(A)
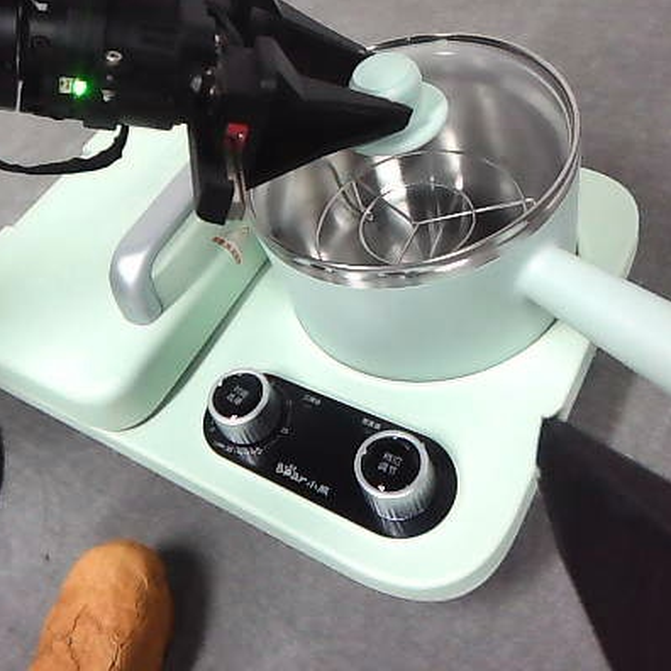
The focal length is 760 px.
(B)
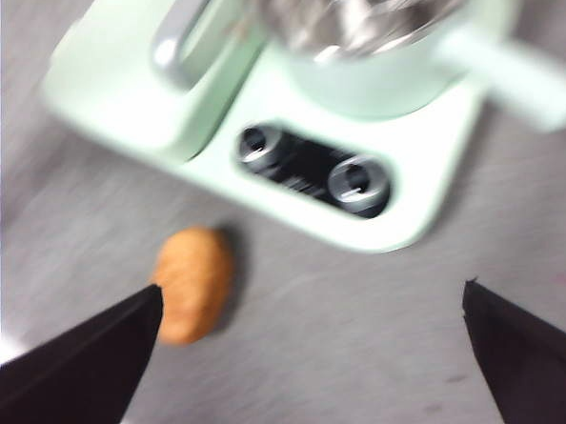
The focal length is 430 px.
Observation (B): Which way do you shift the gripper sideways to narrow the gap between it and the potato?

Left.

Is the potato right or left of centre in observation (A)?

Left.

